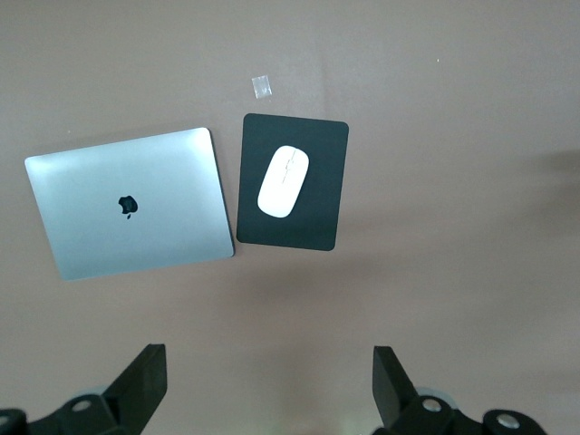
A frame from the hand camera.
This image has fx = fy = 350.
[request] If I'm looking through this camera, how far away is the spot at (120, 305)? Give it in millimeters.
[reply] Roughly 613mm from the viewpoint.
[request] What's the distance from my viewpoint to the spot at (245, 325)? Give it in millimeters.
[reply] Roughly 616mm from the viewpoint.
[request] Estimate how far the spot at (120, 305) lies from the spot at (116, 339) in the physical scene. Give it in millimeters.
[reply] The distance is about 67mm.
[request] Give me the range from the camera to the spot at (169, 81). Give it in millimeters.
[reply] About 531mm from the camera.
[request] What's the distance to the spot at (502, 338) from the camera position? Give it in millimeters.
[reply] Close to 610mm.
